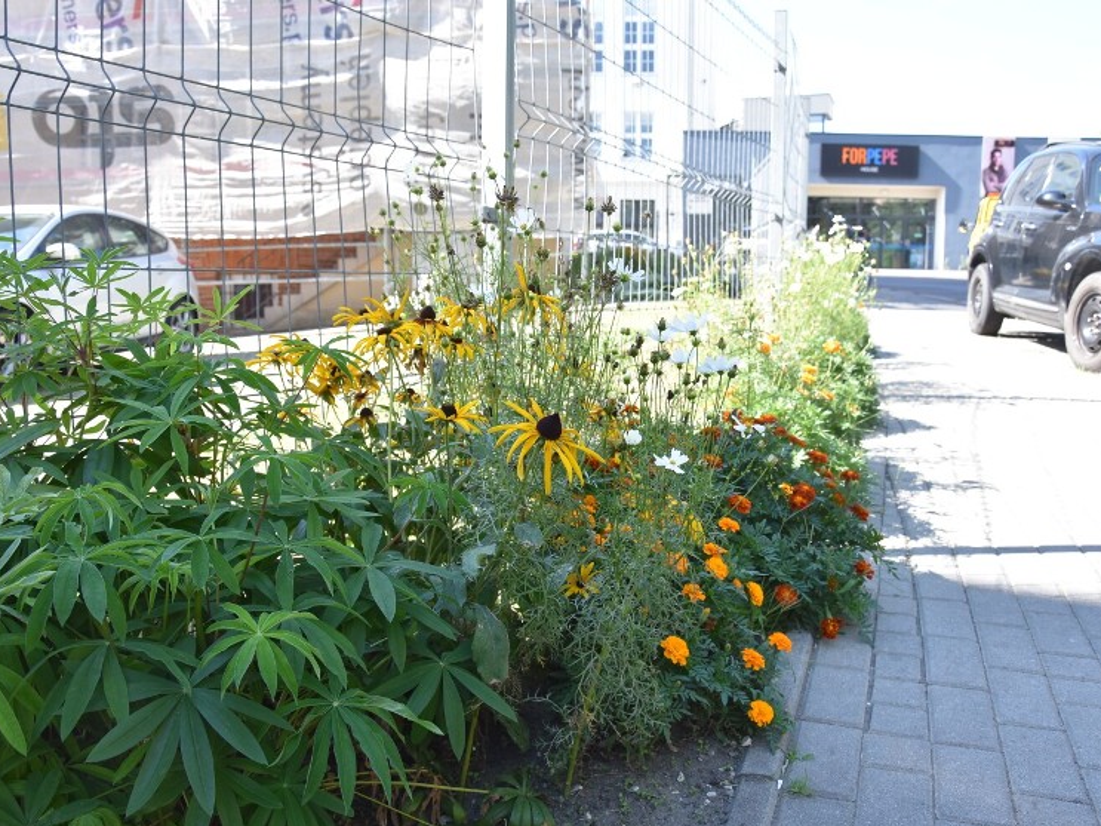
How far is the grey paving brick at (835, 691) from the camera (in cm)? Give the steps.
Opposite edges: (806, 690), (867, 699)
Actual span: about 17.6 cm
Span in pixels = sqrt((867 - 806)^2 + (699 - 690)^2) = 62 px
Focal length: about 1130 px
Depth = focal length * actual span / span in pixels = 1130 * 17.6 / 62 = 320.8 cm
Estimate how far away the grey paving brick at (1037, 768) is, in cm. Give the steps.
Opposite edges: (1001, 726), (1083, 798)
Actual span: about 27.5 cm
Span in pixels = sqrt((1083 - 1001)^2 + (798 - 726)^2) = 109 px
Depth = focal length * actual span / span in pixels = 1130 * 27.5 / 109 = 285.1 cm
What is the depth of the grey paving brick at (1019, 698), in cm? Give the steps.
Opposite edges: (991, 698), (1052, 698)
Actual span: about 17.7 cm
Span in pixels = 1052 - 991 = 61 px
Depth = focal length * actual span / span in pixels = 1130 * 17.7 / 61 = 327.9 cm
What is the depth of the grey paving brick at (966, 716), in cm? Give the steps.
Opposite edges: (930, 722), (995, 722)
Actual span: about 17.9 cm
Span in pixels = 995 - 930 = 65 px
Depth = focal length * actual span / span in pixels = 1130 * 17.9 / 65 = 311.2 cm
